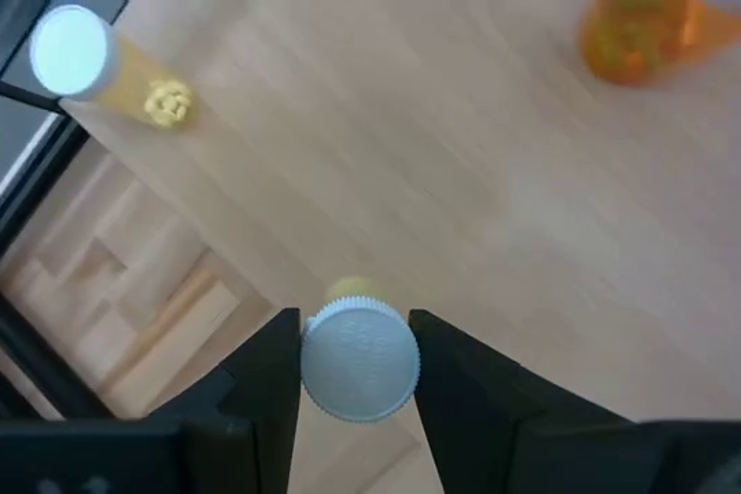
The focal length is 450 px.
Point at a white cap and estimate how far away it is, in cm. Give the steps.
Pixel: (358, 356)
Endpoints: (360, 297), (360, 421)
Span in pixels = 421 - 297 = 124 px
True span ≈ 2.7 cm
Depth = focal length · true span / span in pixels = 450 · 2.7 / 124 = 9.8 cm
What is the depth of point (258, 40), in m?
0.18
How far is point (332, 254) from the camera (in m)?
0.18
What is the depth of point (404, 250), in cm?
17.4
